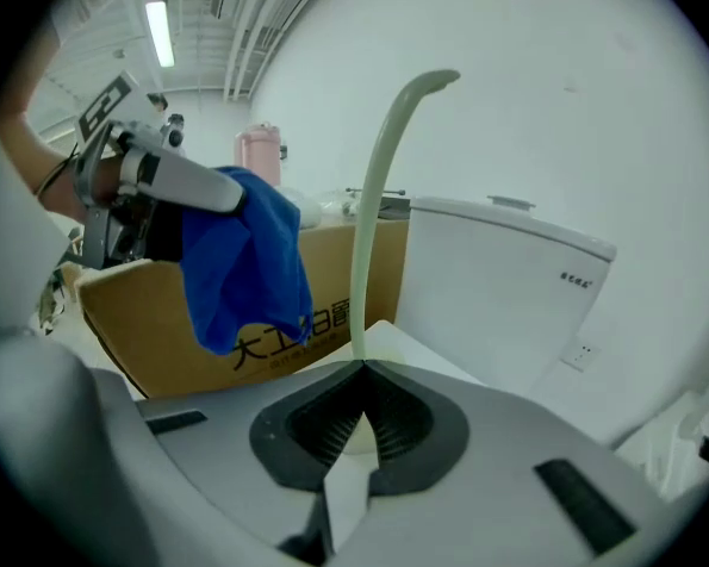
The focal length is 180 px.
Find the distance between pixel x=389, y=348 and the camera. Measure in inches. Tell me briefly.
In this image, the depth of pixel x=389, y=348 is roughly 15.2 in.
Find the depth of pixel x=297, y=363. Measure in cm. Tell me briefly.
Relative to the camera, pixel x=297, y=363 sits at a depth of 45.6 cm.
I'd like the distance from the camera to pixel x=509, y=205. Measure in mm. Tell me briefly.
In camera coordinates, pixel x=509, y=205 has a depth of 222 mm.
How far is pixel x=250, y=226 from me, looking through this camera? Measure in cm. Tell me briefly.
From where the picture was taken, pixel x=250, y=226 is about 12.1 cm away.
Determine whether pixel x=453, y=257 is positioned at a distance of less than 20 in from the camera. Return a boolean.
true
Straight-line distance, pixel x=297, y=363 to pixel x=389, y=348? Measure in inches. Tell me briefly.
Measured in 3D, the distance from pixel x=297, y=363 to pixel x=389, y=348 is 10.0 in.
